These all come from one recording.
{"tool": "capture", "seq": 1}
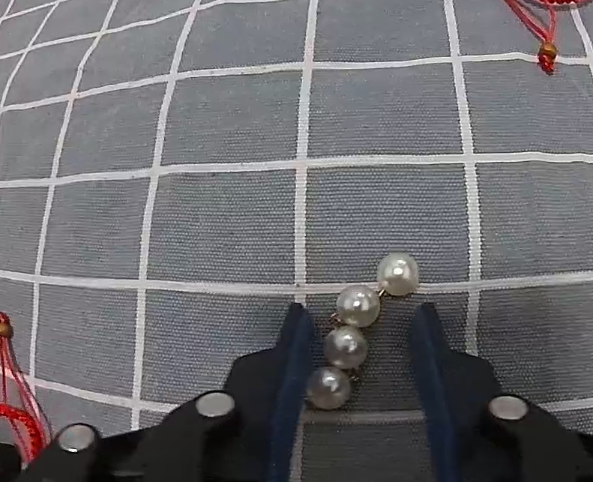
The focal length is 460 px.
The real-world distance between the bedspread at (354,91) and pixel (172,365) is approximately 10.0 cm.
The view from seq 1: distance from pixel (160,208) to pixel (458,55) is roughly 10.9 cm
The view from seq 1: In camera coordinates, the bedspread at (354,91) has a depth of 14.0 cm.
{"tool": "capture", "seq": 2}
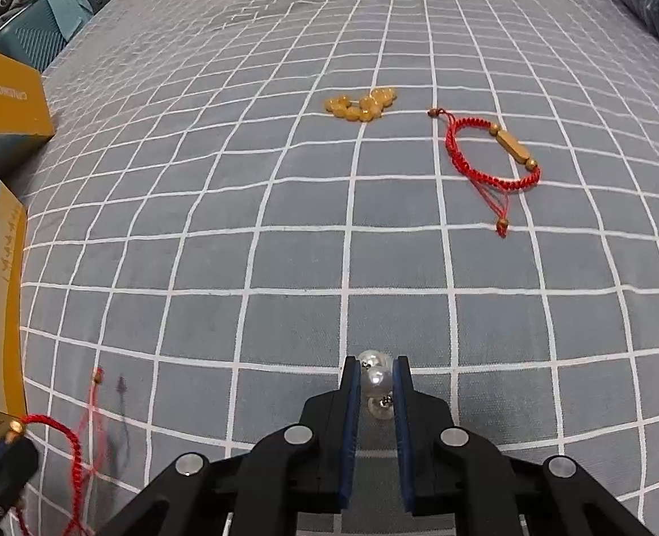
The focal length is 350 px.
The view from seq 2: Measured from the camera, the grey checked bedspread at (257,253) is 18.2 cm away.
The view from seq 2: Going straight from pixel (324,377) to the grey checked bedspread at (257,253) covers 7.4 cm.
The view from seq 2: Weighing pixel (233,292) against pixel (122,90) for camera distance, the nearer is pixel (233,292).
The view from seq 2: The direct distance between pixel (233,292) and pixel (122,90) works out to 38.8 cm.
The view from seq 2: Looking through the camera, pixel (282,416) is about 14.0 cm away.
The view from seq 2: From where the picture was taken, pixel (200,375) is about 15.6 cm away.
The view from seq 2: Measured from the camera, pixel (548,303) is 14.4 cm away.
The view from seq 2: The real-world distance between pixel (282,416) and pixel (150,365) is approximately 7.9 cm.
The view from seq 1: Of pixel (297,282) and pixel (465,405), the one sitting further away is pixel (297,282).
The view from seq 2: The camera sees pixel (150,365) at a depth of 16.3 cm.
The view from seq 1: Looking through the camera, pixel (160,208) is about 14.4 cm away.
